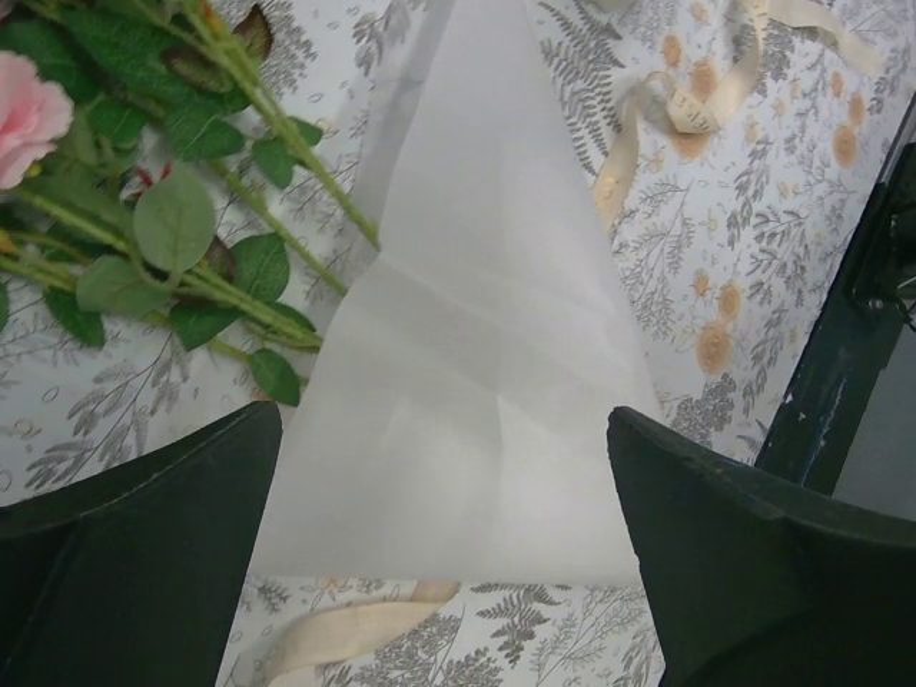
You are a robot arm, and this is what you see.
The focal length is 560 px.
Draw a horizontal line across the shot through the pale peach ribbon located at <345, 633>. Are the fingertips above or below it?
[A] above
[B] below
[A] above
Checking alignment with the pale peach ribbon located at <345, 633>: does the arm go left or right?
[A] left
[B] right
[A] left
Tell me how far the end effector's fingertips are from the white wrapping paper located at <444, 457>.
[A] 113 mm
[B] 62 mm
[A] 113 mm
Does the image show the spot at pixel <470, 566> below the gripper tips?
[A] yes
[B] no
[A] yes
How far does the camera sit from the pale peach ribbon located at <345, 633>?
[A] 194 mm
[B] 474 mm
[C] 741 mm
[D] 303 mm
[D] 303 mm
